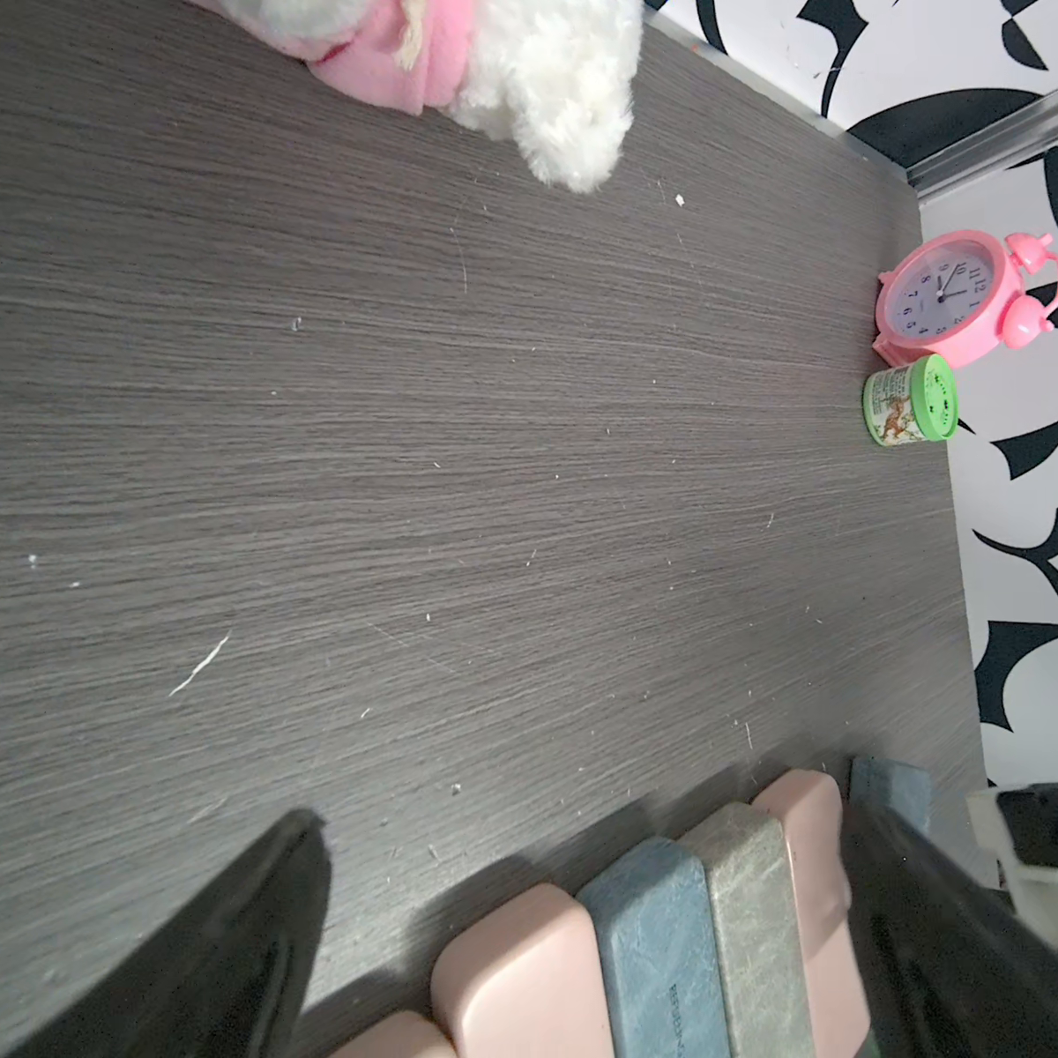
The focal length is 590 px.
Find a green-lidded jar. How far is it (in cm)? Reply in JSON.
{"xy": [911, 406], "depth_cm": 49.2}
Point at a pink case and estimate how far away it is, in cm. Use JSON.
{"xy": [517, 975], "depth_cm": 23.6}
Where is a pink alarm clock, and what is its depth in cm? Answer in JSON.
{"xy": [958, 306], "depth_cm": 49.7}
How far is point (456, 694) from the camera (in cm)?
26.3
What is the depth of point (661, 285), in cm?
37.3
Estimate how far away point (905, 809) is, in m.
0.444
